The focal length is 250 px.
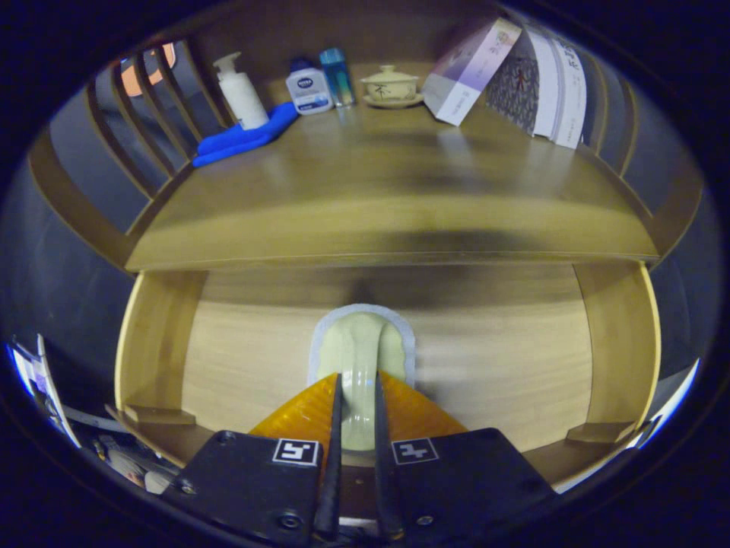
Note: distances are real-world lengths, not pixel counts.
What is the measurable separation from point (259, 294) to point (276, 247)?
14.8 centimetres

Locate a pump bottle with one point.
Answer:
[239,90]

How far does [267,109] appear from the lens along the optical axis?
0.297 metres

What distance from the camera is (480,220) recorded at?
13.3 cm

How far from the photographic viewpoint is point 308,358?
0.732 feet

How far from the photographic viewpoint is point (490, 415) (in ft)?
0.557

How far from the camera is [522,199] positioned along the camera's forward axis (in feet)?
0.456

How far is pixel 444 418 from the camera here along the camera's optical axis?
0.083 meters

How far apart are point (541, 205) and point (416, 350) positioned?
0.586ft

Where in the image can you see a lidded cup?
(391, 84)

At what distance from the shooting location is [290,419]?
0.275ft

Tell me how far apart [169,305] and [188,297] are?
3.5cm

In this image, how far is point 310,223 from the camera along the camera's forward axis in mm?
150

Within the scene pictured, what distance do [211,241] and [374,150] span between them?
0.165 meters

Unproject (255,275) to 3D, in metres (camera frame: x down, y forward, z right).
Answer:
(0.002, 0.279, -0.134)

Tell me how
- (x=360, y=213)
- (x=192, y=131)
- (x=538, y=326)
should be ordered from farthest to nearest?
(x=192, y=131) → (x=538, y=326) → (x=360, y=213)

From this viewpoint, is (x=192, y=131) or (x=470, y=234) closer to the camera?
(x=470, y=234)

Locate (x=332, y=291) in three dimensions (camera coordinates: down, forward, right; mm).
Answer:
(21, 257, -34)

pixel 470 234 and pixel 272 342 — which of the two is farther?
pixel 272 342
